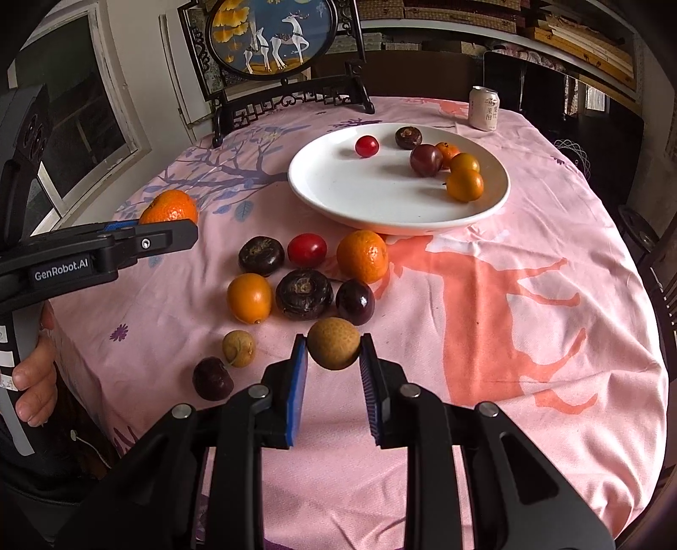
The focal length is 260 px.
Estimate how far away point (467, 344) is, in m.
0.157
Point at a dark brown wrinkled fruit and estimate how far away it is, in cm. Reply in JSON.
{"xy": [304, 292], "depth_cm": 18.4}
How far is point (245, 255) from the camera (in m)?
0.215
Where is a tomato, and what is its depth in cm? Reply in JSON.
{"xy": [306, 251], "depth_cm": 20.9}
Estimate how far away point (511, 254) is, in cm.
19.7
